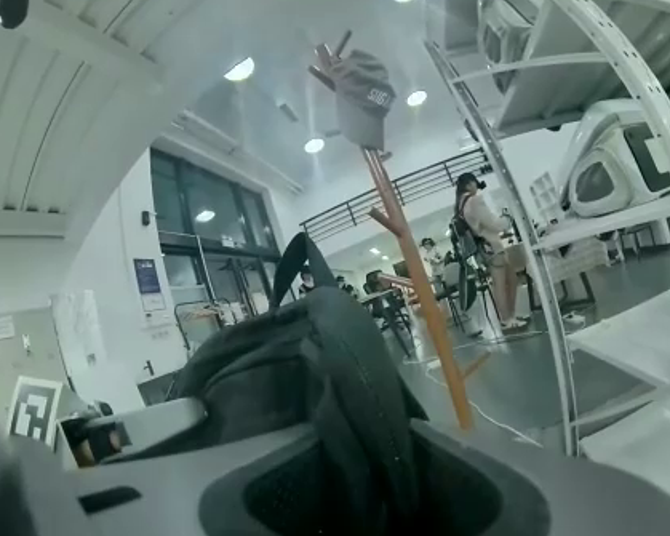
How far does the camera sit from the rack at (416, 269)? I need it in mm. 452mm
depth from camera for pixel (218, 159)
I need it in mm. 4651mm
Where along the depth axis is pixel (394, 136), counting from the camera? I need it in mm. 5598mm
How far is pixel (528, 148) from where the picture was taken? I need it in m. 3.765m
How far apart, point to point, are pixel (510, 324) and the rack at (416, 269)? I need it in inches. 76.0in
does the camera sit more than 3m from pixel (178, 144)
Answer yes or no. Yes
